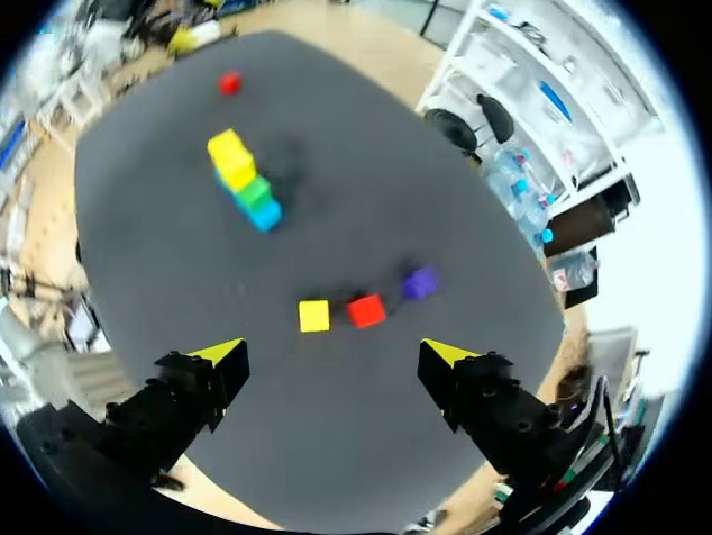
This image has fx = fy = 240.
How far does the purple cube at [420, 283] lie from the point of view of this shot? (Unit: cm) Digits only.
28.2
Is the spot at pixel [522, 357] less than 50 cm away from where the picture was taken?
Yes.
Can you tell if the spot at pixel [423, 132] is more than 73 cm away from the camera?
No.
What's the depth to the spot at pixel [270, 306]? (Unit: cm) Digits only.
26.4
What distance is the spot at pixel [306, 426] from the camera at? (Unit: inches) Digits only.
9.5
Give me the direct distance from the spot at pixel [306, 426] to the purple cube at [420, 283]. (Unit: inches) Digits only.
9.0
